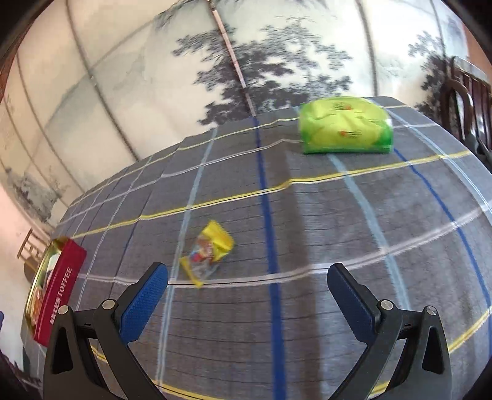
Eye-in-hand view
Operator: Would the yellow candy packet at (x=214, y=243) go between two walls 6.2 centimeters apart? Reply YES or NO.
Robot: YES
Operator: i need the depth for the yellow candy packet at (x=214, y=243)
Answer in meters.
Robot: 0.169 meters
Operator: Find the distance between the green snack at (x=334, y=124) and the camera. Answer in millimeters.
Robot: 212 millimeters
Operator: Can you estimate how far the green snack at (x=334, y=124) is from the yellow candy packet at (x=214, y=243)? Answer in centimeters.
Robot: 20.8 centimeters
